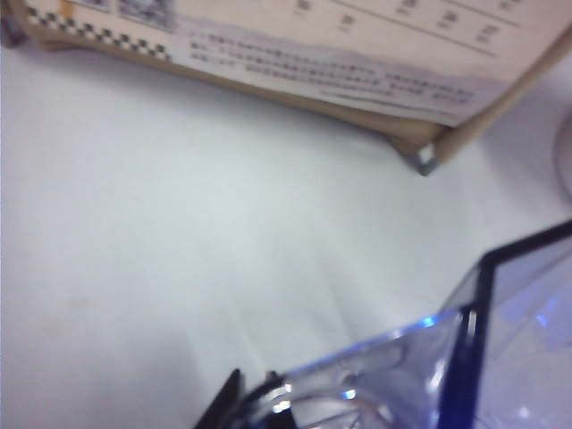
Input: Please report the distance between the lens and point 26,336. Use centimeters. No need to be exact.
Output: 13 centimeters
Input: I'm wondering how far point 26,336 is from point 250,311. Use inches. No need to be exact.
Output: 3 inches
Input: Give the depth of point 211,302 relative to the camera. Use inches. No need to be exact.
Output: 6 inches
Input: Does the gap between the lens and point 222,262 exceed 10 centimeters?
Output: yes
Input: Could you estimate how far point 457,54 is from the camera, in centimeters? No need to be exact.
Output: 13 centimeters
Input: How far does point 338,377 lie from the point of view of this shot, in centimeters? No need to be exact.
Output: 15 centimeters
